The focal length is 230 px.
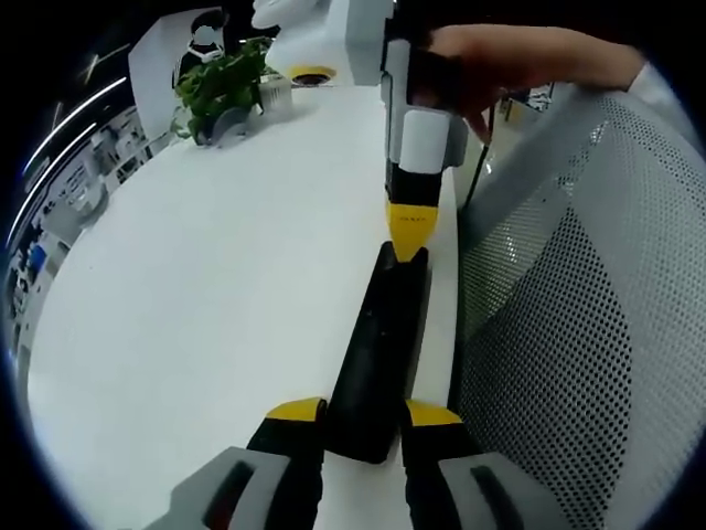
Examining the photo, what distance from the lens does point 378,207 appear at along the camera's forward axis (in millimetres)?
225

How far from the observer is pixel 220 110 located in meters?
0.364

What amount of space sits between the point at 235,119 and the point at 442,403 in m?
0.625

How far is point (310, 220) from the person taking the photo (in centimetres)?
21.5

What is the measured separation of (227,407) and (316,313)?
9.2 cm

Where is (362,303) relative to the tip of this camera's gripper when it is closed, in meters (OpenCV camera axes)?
(0.001, -0.038, 0.028)

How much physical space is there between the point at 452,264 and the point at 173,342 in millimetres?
242

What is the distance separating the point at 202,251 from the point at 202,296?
61mm

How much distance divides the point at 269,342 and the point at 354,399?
7.0 cm

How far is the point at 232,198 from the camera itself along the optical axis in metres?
0.250

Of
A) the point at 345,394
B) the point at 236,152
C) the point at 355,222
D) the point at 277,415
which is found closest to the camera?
the point at 277,415

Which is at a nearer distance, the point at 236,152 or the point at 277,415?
the point at 277,415

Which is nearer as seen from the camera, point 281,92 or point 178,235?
point 178,235

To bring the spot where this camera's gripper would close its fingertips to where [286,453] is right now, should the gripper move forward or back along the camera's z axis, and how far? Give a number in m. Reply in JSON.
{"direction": "back", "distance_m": 0.064}

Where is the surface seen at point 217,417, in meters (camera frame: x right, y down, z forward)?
(-0.096, 0.088, 0.111)

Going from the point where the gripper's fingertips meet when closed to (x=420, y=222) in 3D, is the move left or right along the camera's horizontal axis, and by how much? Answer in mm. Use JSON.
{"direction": "right", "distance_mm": 34}

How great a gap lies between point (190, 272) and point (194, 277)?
0.012 meters

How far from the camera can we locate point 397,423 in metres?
0.108

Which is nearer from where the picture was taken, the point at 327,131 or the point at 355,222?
the point at 355,222

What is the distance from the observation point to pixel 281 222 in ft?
0.706

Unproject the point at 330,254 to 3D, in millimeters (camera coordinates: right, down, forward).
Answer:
(-28, -24, 188)

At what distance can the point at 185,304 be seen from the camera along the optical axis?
16.1 centimetres

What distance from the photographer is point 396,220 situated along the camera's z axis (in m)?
0.126

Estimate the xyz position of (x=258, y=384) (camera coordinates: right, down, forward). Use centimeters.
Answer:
(-6.8, 6.4, 12.8)

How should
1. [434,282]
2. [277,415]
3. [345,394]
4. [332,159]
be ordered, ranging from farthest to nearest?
1. [332,159]
2. [434,282]
3. [345,394]
4. [277,415]

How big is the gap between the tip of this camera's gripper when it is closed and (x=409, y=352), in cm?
3.1

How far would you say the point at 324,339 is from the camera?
0.482 feet
